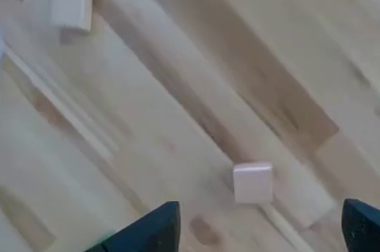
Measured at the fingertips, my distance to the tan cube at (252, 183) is 15.8 centimeters.
